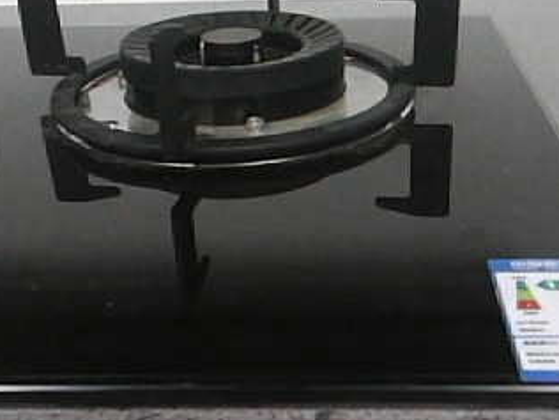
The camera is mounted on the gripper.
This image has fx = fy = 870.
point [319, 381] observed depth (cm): 23
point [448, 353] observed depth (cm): 24
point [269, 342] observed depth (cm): 25
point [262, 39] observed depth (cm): 46
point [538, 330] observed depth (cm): 25
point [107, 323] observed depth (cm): 26
